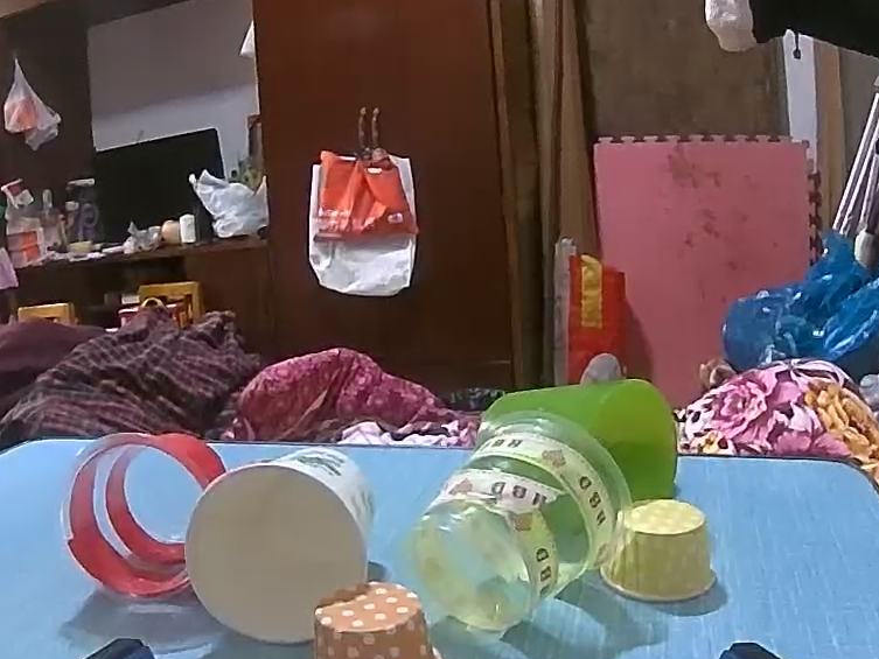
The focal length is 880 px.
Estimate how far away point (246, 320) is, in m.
2.64
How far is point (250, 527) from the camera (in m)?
0.32
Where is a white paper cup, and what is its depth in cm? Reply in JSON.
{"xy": [278, 551], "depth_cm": 32.4}
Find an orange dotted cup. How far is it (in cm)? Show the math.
Pixel: (371, 645)
Opposite edges: (313, 646), (433, 646)
Size in pixels = 433 - 313 = 120 px
Actual size ~ 4.2 cm
Distance from the camera = focal length * actual size / size in pixels = 880 * 4.2 / 120 = 30.8 cm
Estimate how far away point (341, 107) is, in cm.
237.5
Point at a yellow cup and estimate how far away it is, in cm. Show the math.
Pixel: (660, 551)
Opposite edges: (657, 499), (657, 603)
Size in pixels = 603 - 499 = 104 px
Actual size ~ 4.3 cm
Distance from the camera = focal length * actual size / size in pixels = 880 * 4.3 / 104 = 36.4 cm
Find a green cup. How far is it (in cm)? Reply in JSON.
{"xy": [593, 409], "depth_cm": 38.8}
